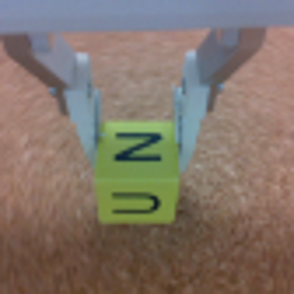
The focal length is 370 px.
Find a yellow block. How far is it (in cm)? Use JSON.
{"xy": [138, 166], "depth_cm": 17.1}
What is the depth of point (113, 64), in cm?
27.1
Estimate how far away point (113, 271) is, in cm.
18.5
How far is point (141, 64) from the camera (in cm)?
27.3
